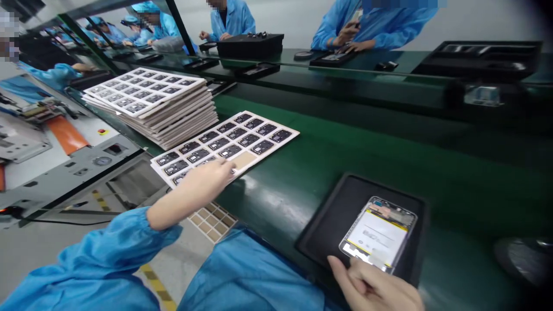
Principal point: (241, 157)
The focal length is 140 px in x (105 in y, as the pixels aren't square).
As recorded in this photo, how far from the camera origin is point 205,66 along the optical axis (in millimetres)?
1044

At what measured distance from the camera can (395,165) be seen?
319 mm

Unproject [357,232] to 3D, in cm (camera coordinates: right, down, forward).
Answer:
(21.2, 18.2, 25.5)

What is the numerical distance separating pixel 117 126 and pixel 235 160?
0.635 m

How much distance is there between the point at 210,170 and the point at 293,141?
11.48 inches

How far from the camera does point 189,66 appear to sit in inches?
40.03

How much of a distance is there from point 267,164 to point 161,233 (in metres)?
0.293

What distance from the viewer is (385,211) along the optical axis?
267 mm

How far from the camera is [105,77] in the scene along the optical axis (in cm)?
85.8

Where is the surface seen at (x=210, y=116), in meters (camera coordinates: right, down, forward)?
(-0.124, -0.208, 0.530)

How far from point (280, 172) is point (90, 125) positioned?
2.970ft

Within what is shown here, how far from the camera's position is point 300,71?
0.822 meters

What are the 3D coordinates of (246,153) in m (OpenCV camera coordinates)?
(0.011, -0.017, 0.414)

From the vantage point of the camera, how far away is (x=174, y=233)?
240mm

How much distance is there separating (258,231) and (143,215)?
22.2 centimetres

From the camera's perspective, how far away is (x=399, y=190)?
0.288 m

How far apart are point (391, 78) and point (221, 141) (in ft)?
2.921

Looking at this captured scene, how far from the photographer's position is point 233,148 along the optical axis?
0.434m
